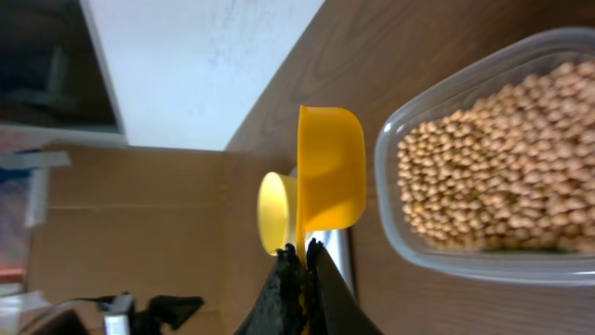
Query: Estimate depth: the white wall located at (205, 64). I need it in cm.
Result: 64.6 centimeters.
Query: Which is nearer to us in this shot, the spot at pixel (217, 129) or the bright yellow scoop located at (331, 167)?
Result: The bright yellow scoop located at (331, 167).
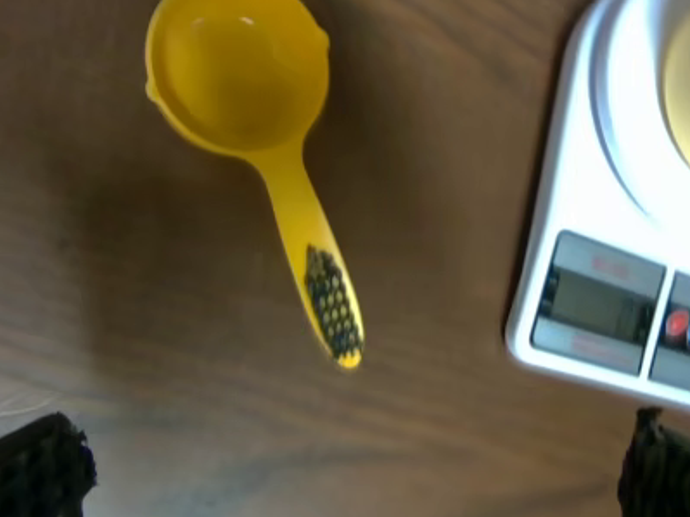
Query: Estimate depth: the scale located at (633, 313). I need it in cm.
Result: 26.4 centimeters.
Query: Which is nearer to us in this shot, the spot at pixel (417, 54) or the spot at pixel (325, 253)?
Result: The spot at pixel (325, 253).
